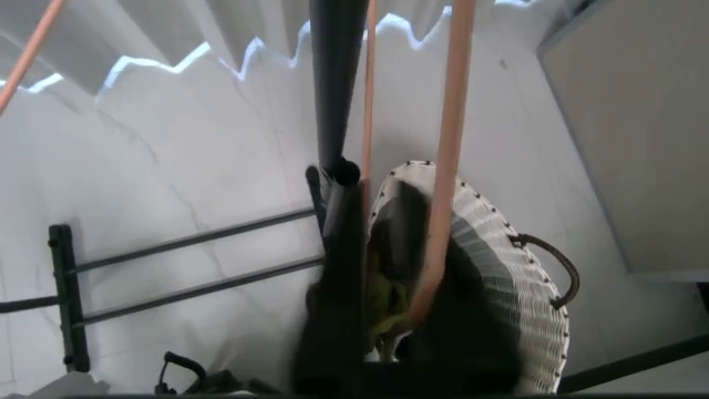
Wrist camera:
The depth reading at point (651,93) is 900 mm.
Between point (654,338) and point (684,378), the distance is 113 mm.
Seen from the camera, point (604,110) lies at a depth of 1031 mm.
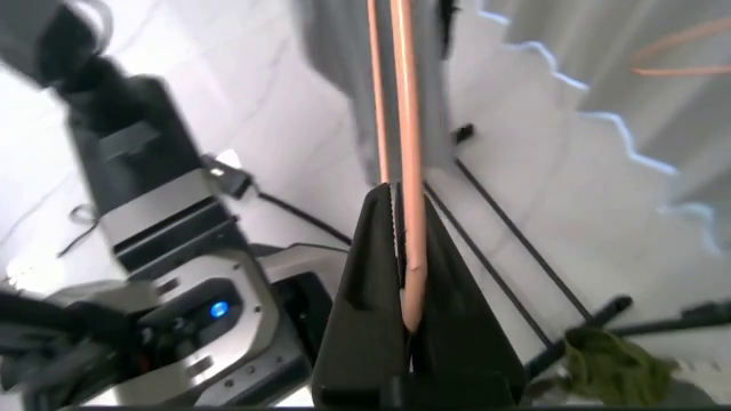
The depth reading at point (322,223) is 1248 mm.
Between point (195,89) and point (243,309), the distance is 1353 mm.
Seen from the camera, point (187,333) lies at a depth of 423 mm.
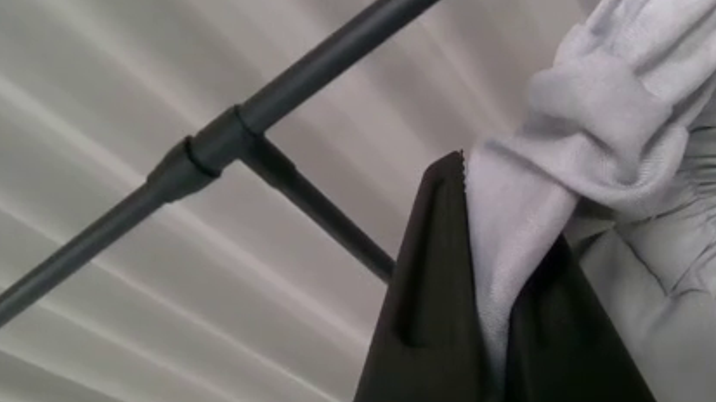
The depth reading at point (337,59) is 375 mm.
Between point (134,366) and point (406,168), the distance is 835 mm.
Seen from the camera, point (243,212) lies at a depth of 1211 mm.
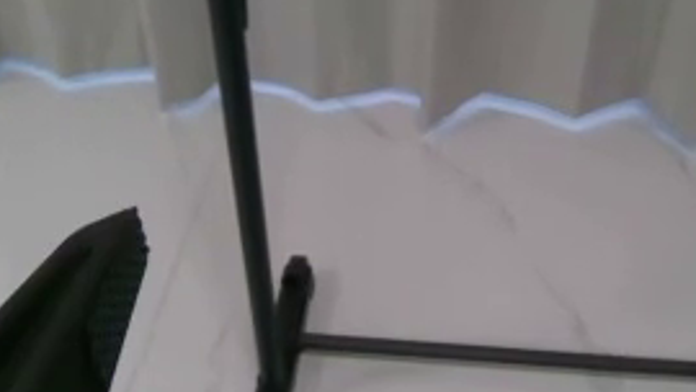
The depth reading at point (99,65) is 1433 mm.
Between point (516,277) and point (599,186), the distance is 245 mm.
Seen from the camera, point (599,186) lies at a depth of 1228 mm.
